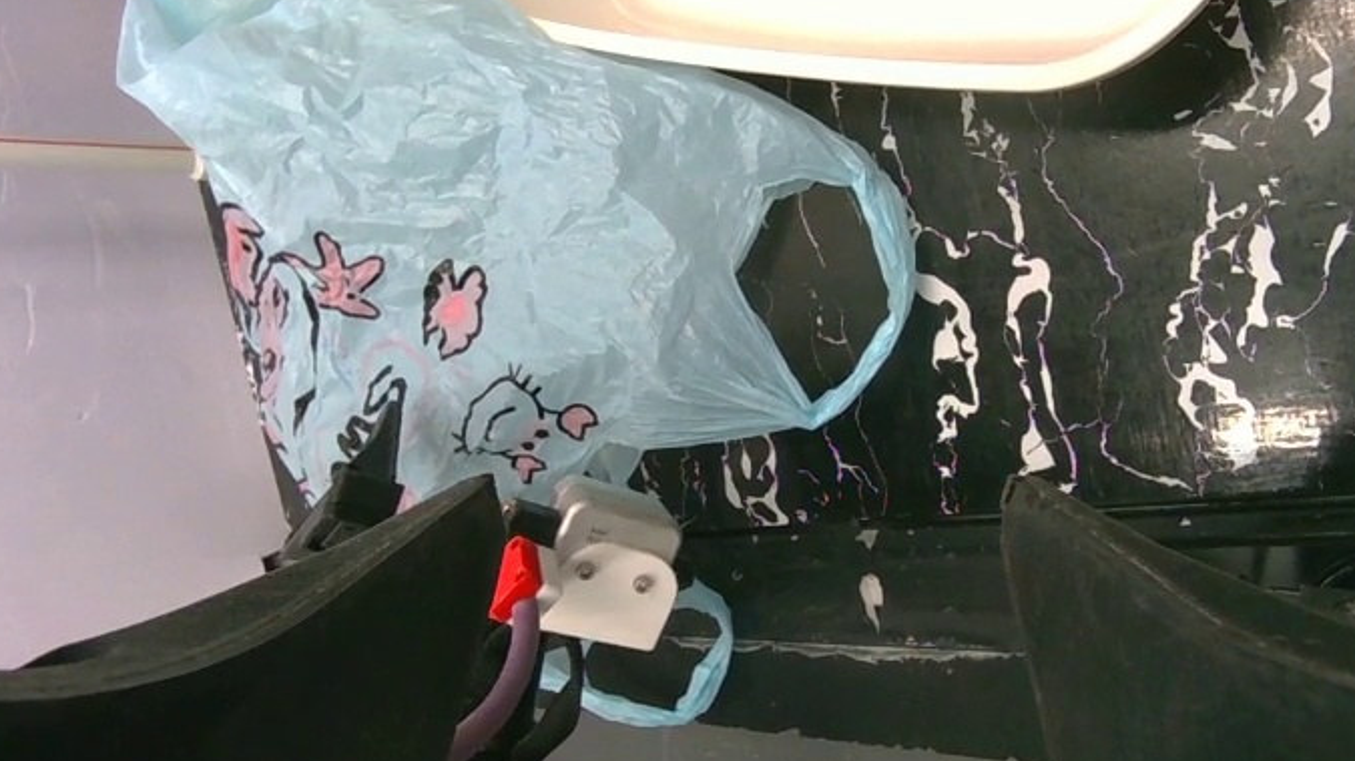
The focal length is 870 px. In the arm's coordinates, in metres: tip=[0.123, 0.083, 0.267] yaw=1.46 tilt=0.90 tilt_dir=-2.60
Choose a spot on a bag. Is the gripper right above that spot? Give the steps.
Bag: at (500, 191)
Spot straight below the gripper: (1125, 321)
Error right in the picture ≈ -0.238 m
Error up in the picture ≈ 0.053 m
Picture right, in the arm's axes = (cos(yaw), sin(yaw)) = (cos(1.46), sin(1.46)) = (0.111, 0.994)
Picture up, in the arm's axes = (-sin(yaw), cos(yaw)) = (-0.994, 0.111)
Move = error right · picture right + error up · picture up = -0.238 · (0.111, 0.994) + 0.053 · (-0.994, 0.111) = (-0.079, -0.231) m
Goal = tip + move = (0.123, 0.083) + (-0.079, -0.231) = (0.044, -0.148) m
Length of the move = √((-0.079)² + (-0.231)²) = 0.244 m
Lined up (within 0.02 m)? 0.244 ≥ 0.02, so no
